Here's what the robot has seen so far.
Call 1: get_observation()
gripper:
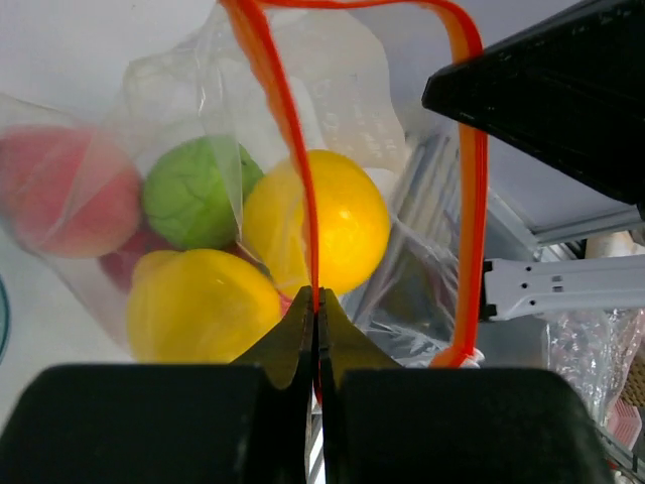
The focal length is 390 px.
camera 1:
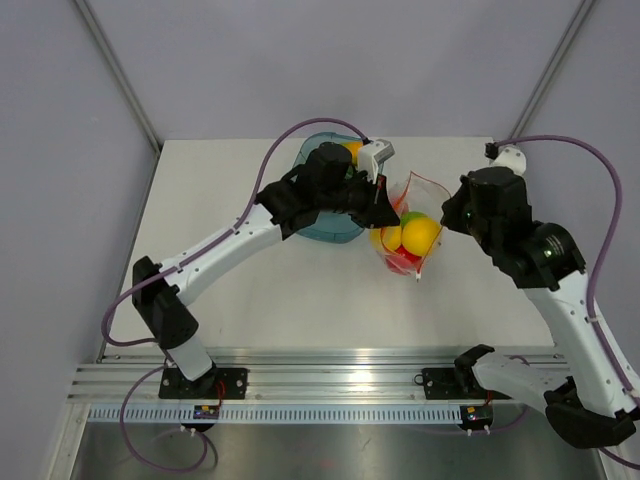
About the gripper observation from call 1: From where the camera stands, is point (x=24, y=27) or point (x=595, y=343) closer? Of point (x=595, y=343) and point (x=24, y=27), the one nearer the lens is point (x=24, y=27).
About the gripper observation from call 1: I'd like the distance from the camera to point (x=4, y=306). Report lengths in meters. The distance from the camera to point (x=4, y=306) comes out to 0.261 m.
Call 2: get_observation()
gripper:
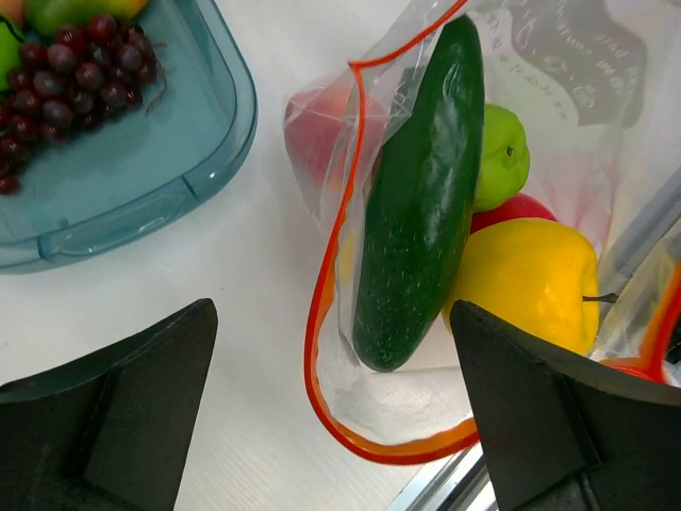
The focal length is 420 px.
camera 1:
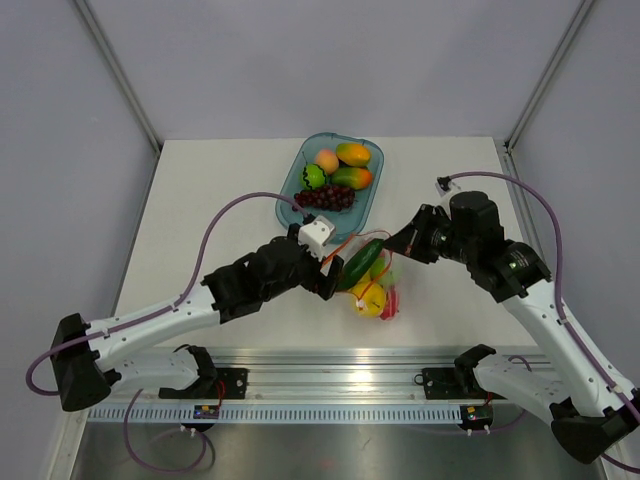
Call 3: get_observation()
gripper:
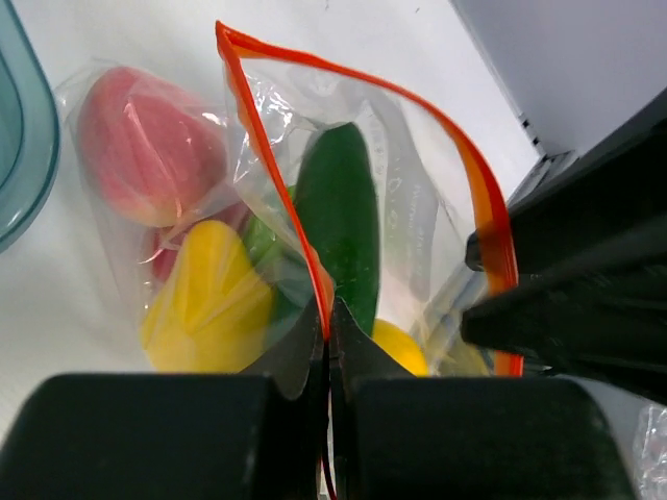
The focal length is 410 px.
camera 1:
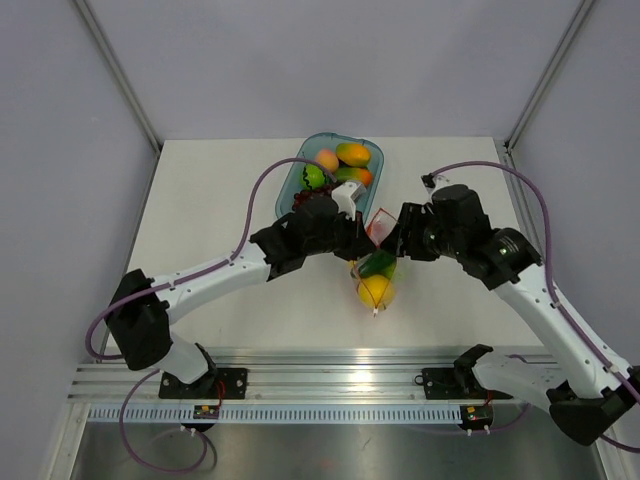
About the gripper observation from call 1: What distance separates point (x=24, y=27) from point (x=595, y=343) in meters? distance from point (x=24, y=27) to point (x=595, y=343) is roughly 0.924 m
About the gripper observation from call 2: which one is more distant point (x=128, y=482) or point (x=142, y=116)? Of point (x=128, y=482) and point (x=142, y=116), the one with the larger depth is point (x=142, y=116).
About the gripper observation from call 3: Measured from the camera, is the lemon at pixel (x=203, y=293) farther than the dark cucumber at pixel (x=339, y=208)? Yes
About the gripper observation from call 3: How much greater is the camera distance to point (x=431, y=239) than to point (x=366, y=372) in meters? The distance from the camera to point (x=431, y=239) minus the distance to point (x=366, y=372) comes out to 0.354 m.
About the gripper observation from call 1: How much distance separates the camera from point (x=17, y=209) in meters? The depth of point (x=17, y=209) is 0.332 m.
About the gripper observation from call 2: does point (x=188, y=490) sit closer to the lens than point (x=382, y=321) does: No
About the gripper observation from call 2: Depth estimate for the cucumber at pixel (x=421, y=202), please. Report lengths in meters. The camera sees the cucumber at pixel (x=421, y=202) at a depth of 0.171 m.
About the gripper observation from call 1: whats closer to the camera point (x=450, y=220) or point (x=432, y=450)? Checking point (x=450, y=220) against point (x=432, y=450), the one with less depth is point (x=432, y=450).
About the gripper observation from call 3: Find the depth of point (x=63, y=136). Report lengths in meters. The scene depth at point (x=63, y=136) is 0.272 m.
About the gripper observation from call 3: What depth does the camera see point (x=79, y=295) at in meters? The range from the camera to point (x=79, y=295) is 0.267 m.
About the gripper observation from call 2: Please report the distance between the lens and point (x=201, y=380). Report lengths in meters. The camera is separated from point (x=201, y=380) by 0.130 m.
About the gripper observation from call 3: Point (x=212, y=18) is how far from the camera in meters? The camera sees point (x=212, y=18) at a depth of 0.335 m.
